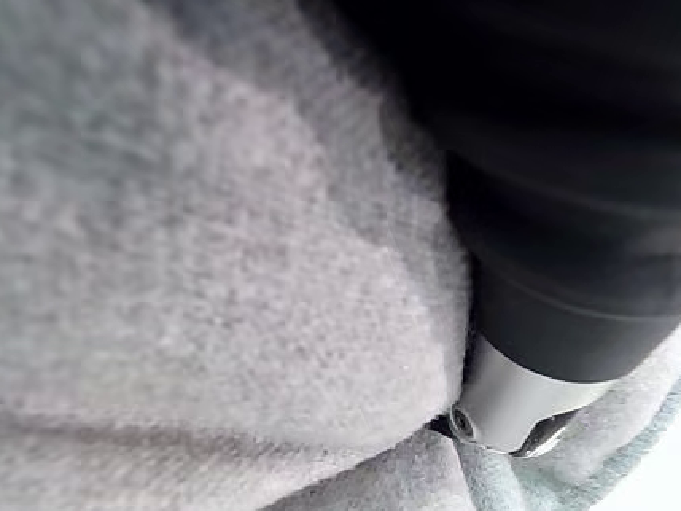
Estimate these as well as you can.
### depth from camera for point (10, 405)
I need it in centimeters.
5.4 cm.

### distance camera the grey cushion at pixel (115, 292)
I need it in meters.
The depth is 0.054 m.

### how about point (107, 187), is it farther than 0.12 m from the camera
No.

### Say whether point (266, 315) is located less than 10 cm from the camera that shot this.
Yes.

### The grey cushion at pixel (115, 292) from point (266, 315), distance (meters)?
Close to 0.017 m.

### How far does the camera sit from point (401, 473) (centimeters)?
7.8 cm.

